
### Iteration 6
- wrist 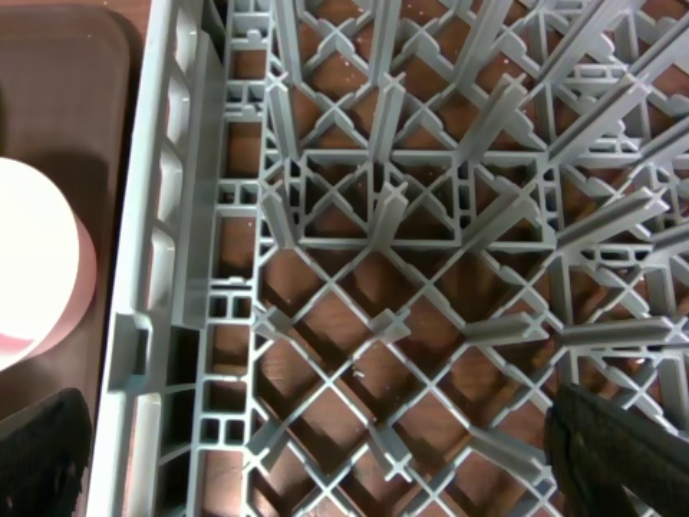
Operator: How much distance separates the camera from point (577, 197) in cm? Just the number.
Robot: 28.8
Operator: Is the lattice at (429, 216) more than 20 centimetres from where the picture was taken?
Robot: yes
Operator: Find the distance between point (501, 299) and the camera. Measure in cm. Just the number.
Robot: 27.5

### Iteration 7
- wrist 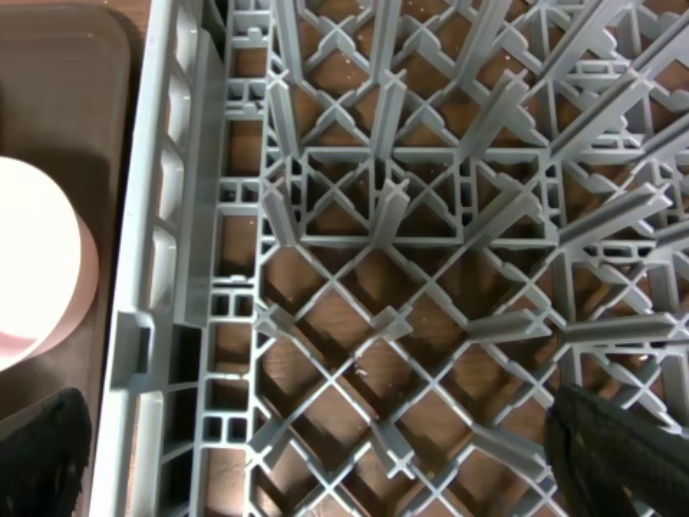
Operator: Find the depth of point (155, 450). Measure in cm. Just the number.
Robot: 19.8

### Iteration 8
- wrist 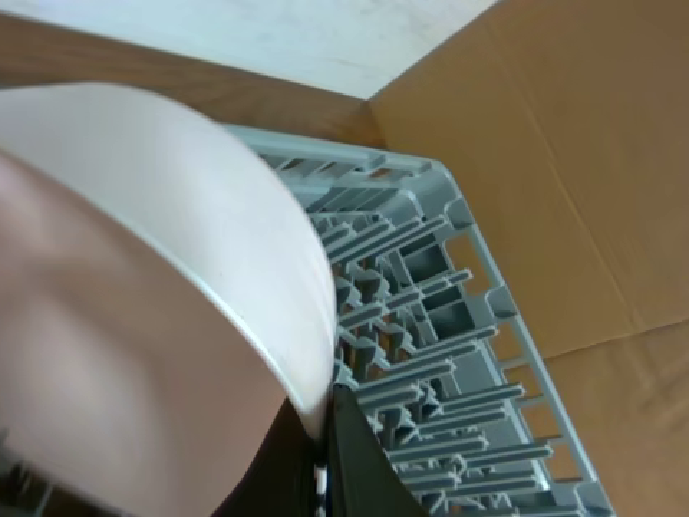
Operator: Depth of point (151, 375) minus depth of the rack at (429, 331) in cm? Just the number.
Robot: -34.6
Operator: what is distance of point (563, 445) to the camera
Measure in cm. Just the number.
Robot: 44.3
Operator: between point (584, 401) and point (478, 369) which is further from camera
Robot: point (584, 401)

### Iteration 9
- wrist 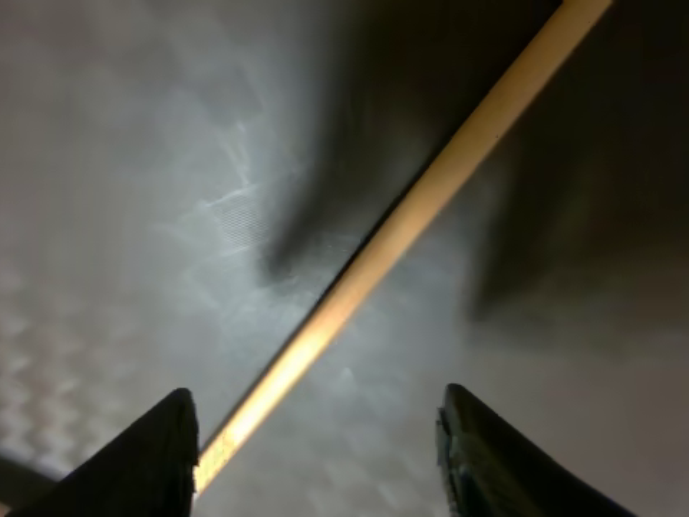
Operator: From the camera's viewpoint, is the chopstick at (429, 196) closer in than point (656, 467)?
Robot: yes
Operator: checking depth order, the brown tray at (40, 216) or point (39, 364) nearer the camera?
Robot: brown tray at (40, 216)
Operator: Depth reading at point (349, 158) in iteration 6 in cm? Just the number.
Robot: 28.4

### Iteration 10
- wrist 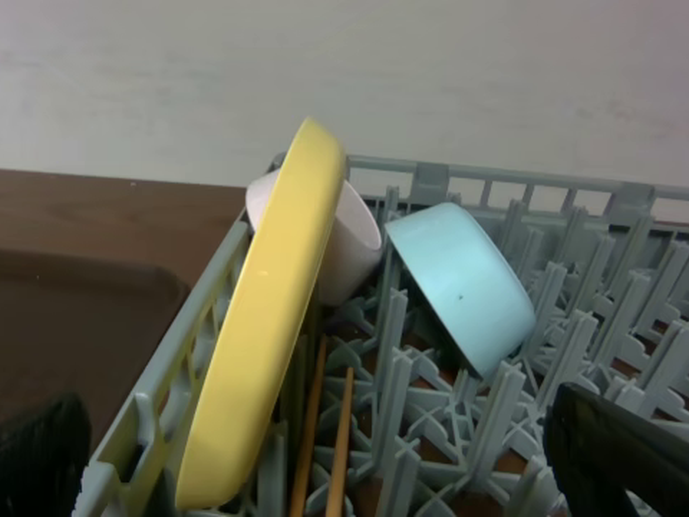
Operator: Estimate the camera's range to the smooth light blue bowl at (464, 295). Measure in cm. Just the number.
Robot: 26.4
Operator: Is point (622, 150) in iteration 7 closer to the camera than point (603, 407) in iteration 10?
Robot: no
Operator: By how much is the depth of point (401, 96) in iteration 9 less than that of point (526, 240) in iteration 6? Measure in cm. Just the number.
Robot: 19.0
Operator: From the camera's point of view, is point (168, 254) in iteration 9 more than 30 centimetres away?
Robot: no
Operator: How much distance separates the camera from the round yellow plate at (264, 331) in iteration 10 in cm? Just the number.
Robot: 14.3
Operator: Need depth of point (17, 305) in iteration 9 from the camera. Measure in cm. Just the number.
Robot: 13.2
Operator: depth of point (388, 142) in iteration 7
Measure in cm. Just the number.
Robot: 25.9
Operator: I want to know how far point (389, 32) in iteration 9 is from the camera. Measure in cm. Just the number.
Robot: 8.5
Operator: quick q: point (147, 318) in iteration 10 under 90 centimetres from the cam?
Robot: yes
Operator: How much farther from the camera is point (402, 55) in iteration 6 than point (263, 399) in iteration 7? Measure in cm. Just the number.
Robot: 4.6
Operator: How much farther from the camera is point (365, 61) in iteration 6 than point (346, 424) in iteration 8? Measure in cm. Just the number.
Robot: 22.9
